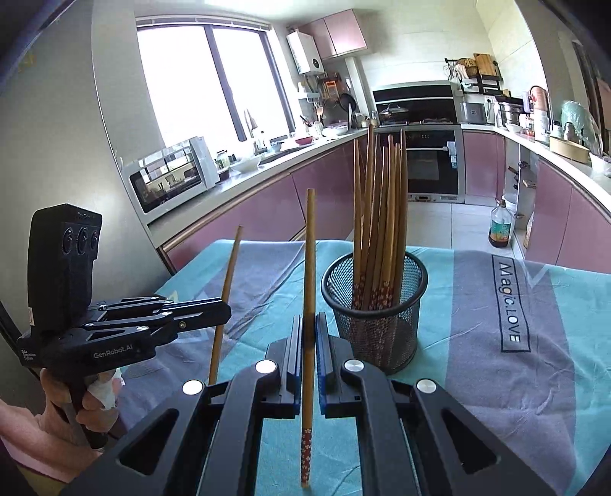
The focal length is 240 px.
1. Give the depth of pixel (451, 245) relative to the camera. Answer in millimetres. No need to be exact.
Pixel (451, 245) has a depth from the camera of 1463mm.
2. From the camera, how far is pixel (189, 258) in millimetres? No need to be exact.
Pixel (189, 258) has a depth from the camera of 710mm.
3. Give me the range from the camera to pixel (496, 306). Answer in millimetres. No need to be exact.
Judging by eye, pixel (496, 306) is 211mm from the camera.
